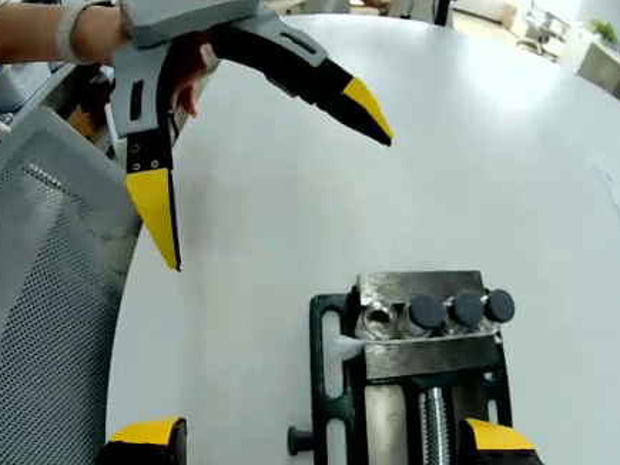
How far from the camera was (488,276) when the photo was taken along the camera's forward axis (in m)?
0.217

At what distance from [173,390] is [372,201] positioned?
0.718 ft

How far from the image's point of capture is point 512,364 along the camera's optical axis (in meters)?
0.175

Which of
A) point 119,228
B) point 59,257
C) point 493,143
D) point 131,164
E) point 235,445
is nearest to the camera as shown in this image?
point 131,164

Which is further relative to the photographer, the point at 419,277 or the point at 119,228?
the point at 119,228

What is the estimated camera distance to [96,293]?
22.6 cm

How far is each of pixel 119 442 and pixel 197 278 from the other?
147 mm

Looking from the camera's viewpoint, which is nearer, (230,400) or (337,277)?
(230,400)

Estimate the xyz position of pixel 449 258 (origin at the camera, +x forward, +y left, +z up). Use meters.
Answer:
(0.226, -0.112, -0.018)

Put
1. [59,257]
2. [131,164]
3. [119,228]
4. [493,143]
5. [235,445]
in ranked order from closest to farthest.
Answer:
[131,164] → [235,445] → [59,257] → [119,228] → [493,143]

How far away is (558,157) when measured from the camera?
30.7 centimetres

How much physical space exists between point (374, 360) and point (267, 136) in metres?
0.252

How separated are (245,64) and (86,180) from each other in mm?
180

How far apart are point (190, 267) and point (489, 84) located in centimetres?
51.1

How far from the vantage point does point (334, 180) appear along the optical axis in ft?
0.897

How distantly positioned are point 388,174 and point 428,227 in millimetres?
65

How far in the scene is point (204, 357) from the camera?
191 millimetres

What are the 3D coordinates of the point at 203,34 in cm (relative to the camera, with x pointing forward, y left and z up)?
(15.9, 6.8, 13.2)

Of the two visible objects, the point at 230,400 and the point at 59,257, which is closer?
the point at 230,400

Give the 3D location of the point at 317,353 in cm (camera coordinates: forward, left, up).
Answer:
(18.4, -0.5, -7.7)

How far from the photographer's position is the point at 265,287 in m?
0.218

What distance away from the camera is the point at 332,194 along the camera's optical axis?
0.867 ft

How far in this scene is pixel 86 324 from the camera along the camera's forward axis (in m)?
0.207
